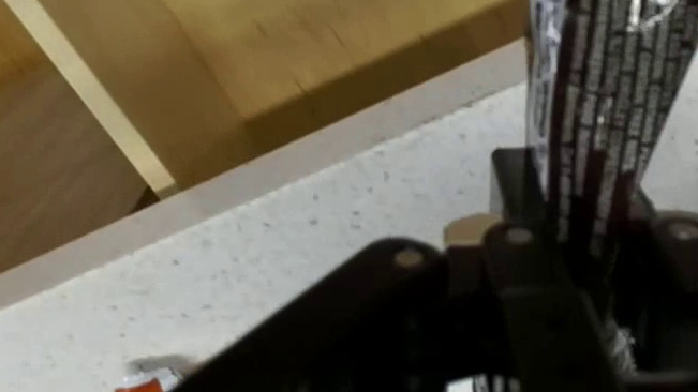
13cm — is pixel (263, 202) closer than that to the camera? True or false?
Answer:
False
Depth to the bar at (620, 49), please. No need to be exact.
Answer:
12cm
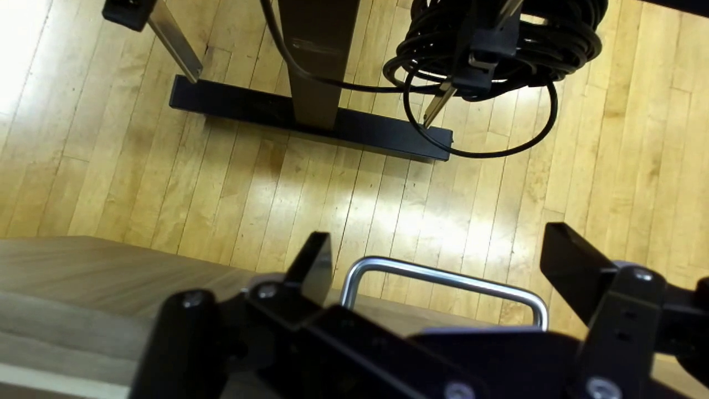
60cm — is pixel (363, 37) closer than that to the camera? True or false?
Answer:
False
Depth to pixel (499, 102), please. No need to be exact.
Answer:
100cm
